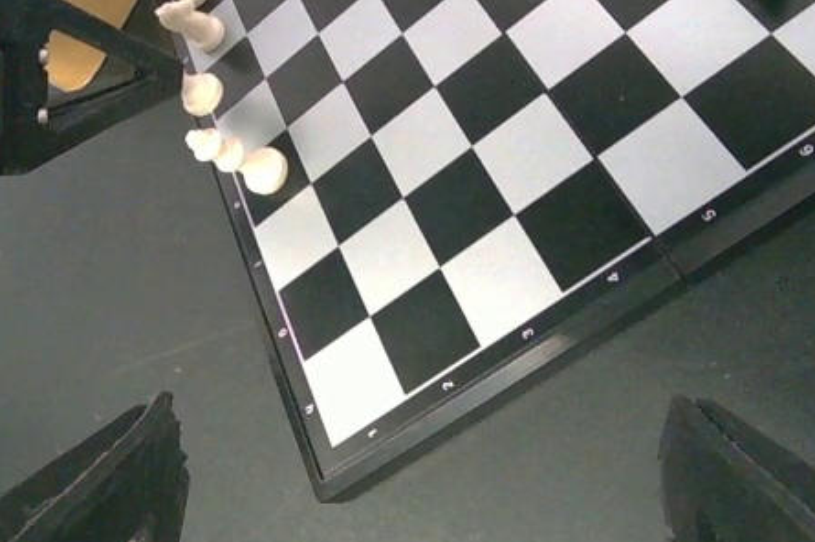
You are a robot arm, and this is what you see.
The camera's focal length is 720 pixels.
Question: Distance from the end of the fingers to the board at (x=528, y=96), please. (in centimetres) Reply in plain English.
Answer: I'd put it at 17.4 cm.

